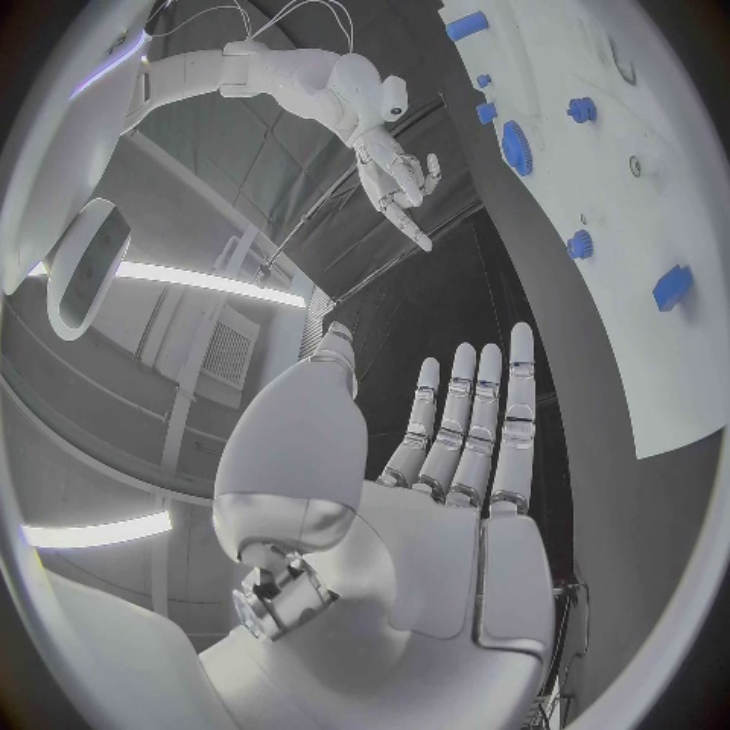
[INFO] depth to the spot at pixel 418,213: 1023 mm
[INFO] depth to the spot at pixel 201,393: 1712 mm
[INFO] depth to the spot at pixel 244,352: 2082 mm
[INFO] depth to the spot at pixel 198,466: 1673 mm
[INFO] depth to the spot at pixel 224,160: 738 mm
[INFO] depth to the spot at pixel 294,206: 1004 mm
